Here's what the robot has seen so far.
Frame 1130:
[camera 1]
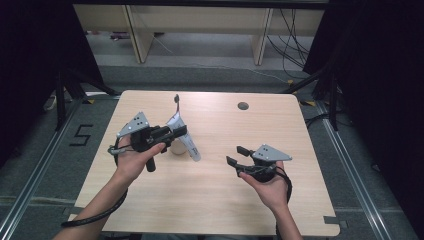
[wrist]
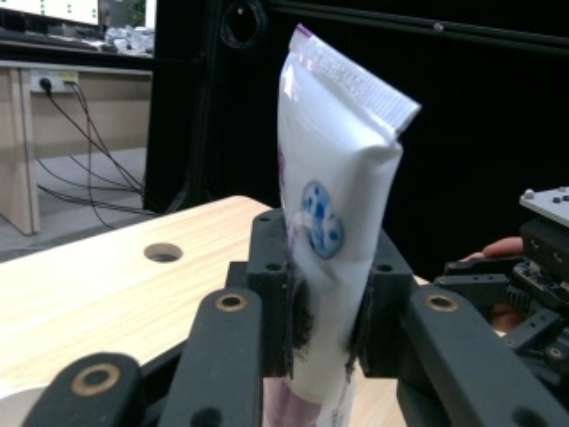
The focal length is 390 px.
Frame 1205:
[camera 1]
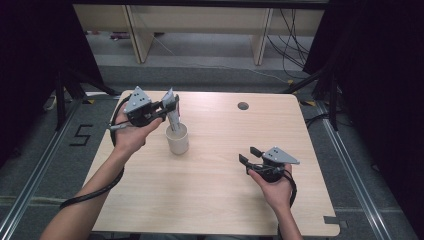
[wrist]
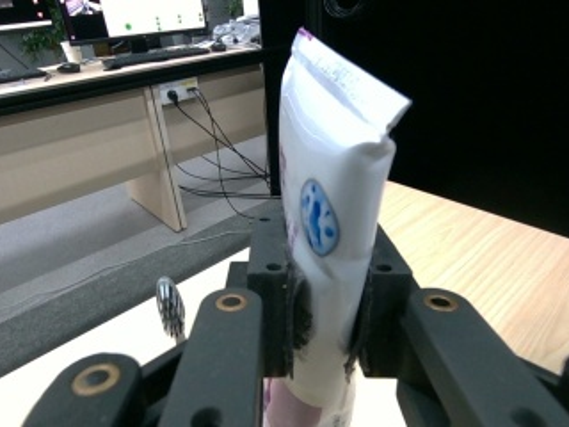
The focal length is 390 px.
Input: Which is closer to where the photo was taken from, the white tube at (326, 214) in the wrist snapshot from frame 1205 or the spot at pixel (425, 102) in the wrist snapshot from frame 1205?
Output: white tube at (326, 214) in the wrist snapshot from frame 1205
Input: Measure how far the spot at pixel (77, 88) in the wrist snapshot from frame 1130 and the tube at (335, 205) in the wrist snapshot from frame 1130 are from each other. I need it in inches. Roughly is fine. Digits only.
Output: 67
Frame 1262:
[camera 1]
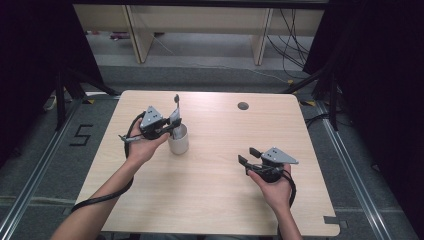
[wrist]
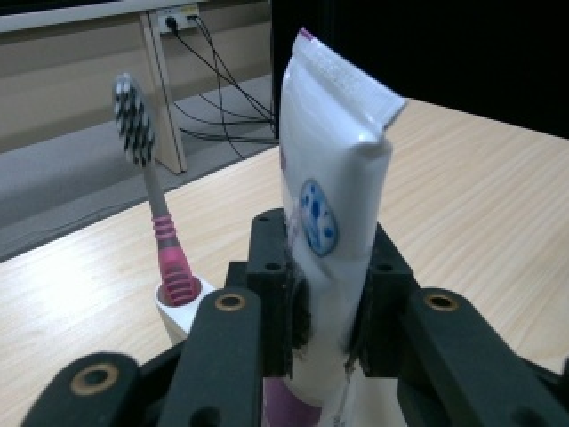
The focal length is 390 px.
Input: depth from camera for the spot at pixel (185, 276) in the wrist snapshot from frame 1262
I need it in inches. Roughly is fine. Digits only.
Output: 6
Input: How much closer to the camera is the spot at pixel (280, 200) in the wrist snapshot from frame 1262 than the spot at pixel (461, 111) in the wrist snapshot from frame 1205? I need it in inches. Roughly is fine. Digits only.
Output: 31
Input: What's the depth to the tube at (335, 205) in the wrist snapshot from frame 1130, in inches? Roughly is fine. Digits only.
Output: 3
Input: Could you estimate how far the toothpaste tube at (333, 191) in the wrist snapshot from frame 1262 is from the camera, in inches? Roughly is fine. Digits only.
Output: 3
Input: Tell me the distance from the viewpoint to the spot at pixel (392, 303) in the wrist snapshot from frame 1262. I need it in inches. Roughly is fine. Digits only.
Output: 3
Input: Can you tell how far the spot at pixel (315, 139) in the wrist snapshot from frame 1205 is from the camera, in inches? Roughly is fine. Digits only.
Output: 3
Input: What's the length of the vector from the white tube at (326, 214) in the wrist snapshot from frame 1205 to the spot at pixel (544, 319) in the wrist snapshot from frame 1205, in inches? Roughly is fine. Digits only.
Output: 17
